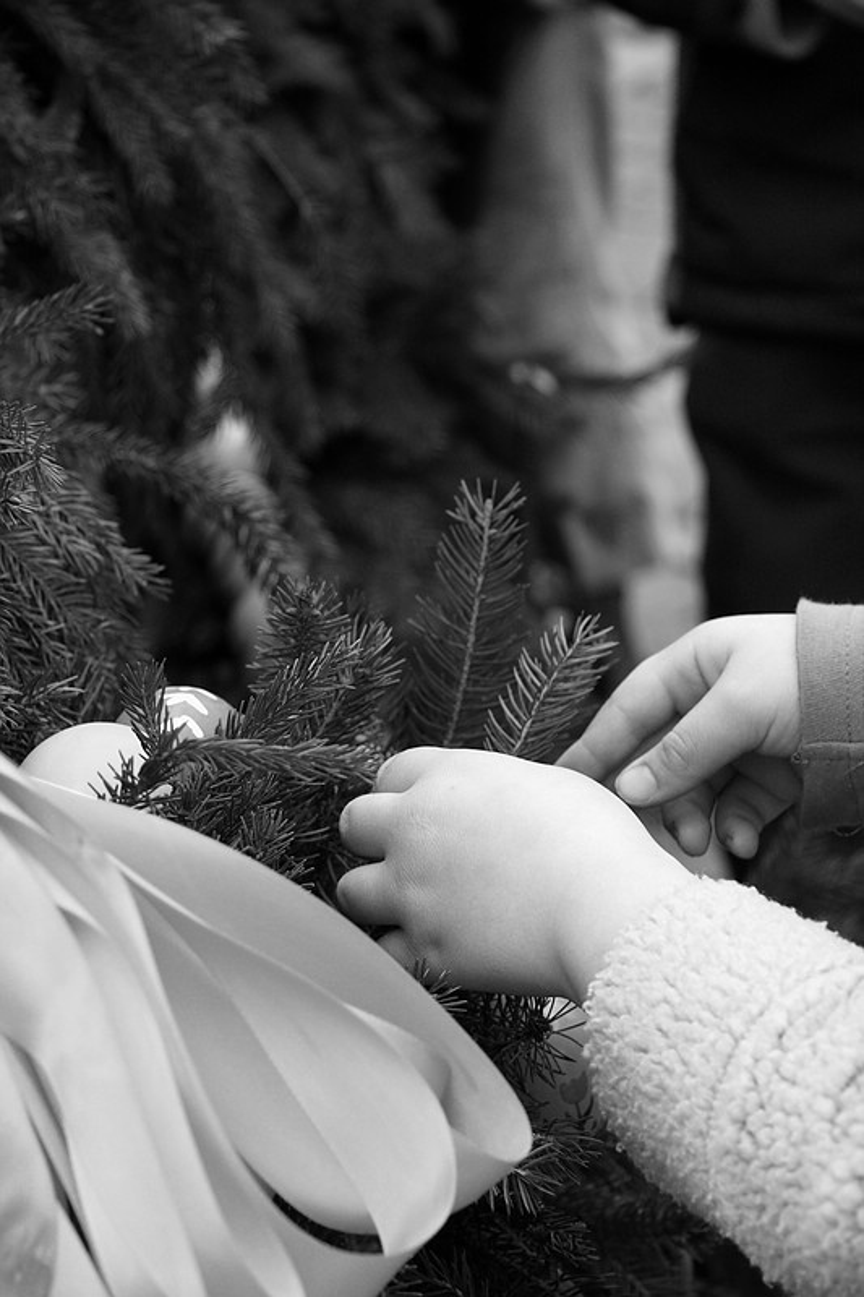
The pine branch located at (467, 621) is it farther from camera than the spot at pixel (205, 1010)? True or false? true
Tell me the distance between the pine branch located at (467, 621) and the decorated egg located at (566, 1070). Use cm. 13.1 cm
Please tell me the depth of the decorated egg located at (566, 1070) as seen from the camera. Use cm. 58.2 cm
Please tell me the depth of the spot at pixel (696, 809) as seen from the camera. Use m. 0.629 m
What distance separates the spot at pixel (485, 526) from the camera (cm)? 61.8 cm
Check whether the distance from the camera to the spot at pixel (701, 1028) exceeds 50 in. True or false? false
